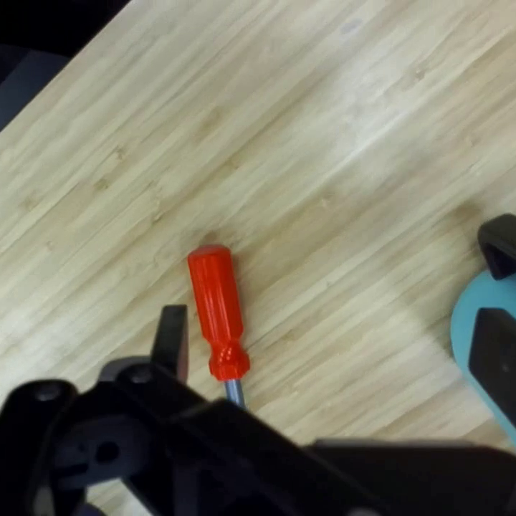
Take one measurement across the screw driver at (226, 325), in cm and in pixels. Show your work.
Actual span ≈ 2.6 cm
Opposite edges: (201, 330), (243, 323)
Span in pixels = √((243 - 201)² + (330 - 323)²) = 43 px
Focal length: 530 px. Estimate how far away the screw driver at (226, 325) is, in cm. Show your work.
Depth = focal length × actual span / span in pixels = 530 × 2.6 / 43 = 32.0 cm
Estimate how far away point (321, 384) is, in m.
0.358
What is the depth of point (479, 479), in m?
0.088
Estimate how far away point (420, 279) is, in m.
0.333
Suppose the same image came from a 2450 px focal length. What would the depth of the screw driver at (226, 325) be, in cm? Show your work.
Depth = focal length × actual span / span in pixels = 2450 × 2.6 / 43 = 148.1 cm
